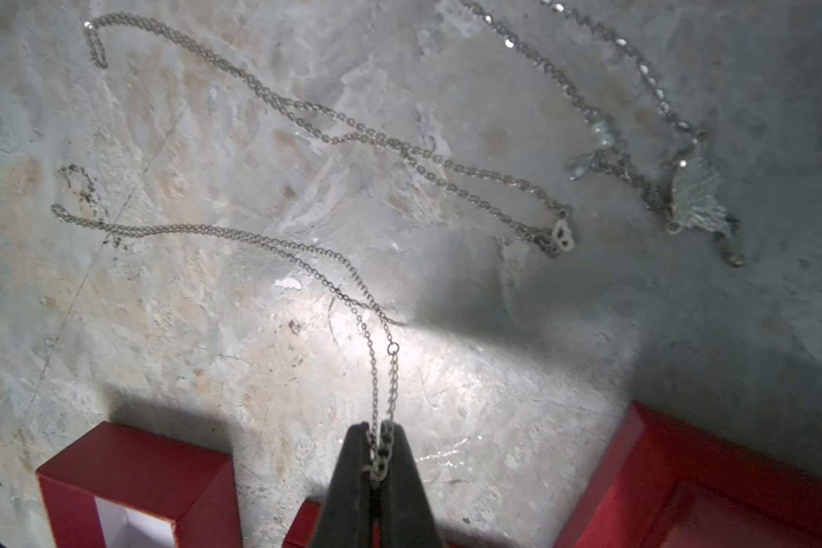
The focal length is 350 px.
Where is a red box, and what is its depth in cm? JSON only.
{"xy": [137, 492], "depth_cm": 14.2}
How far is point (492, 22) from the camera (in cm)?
9.6
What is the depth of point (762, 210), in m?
0.088
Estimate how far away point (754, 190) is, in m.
0.088
